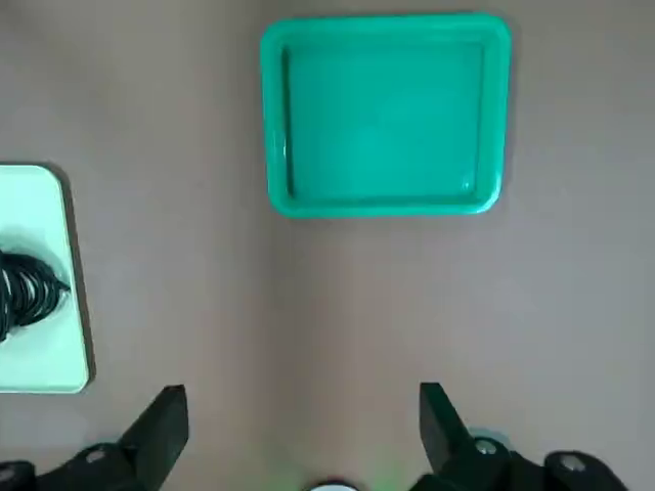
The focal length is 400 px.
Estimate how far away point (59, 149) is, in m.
0.585
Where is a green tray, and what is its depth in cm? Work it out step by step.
Pixel: (385, 107)
Endpoints: (264, 120), (505, 112)
Apparent span = √((505 - 264)² + (120 - 112)²) = 241 px
Physical span ≈ 33.5 cm
Depth = focal length · physical span / apparent span = 400 · 33.5 / 241 = 55.6 cm
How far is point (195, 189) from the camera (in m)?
0.595
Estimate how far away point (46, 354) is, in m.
0.658
